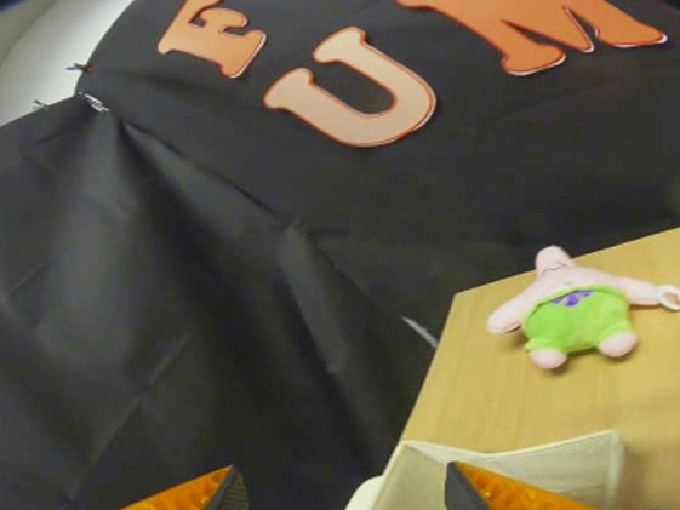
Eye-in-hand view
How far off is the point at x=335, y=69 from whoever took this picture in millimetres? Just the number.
677
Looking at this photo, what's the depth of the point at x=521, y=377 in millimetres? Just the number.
457
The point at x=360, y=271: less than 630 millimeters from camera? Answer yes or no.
No
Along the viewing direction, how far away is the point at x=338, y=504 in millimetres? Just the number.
857
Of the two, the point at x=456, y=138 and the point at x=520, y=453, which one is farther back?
point at x=456, y=138
